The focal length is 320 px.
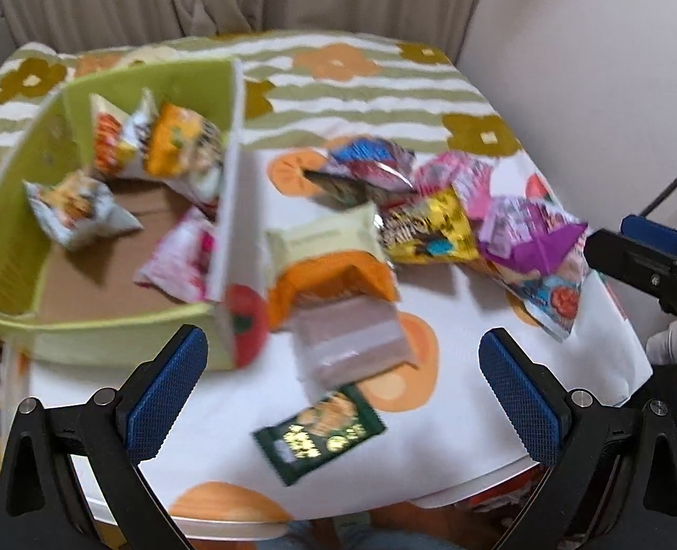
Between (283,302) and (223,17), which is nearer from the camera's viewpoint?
(283,302)

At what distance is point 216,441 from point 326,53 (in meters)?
1.18

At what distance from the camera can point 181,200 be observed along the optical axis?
34.8cm

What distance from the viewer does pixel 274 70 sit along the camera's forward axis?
90.1 cm

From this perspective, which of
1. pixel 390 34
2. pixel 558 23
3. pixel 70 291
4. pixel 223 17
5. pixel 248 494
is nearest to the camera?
pixel 248 494

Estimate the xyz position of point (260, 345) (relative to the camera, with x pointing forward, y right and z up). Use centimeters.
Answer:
(28.0, -7.0, -6.4)

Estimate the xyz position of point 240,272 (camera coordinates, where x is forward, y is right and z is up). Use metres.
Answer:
(0.317, -0.099, 0.002)

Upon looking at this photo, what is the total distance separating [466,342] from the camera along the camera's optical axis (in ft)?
1.00

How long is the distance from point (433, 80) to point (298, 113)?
1.821 ft

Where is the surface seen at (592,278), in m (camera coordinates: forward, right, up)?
(0.301, 0.305, -0.014)

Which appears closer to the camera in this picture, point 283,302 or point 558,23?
point 283,302

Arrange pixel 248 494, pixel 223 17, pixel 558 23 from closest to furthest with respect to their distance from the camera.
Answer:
1. pixel 248 494
2. pixel 558 23
3. pixel 223 17

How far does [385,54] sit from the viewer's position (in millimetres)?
1024

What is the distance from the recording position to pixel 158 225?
32.6 centimetres

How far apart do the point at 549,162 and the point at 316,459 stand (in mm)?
1043

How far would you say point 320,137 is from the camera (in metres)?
0.75

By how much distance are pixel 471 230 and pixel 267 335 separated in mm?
218

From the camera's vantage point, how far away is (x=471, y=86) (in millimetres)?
990

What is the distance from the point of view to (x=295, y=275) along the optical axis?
0.28 m

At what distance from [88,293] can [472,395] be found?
0.40 m

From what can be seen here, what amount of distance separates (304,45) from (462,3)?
800 millimetres

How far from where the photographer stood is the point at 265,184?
1.269 ft

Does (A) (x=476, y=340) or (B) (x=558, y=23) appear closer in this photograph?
(A) (x=476, y=340)
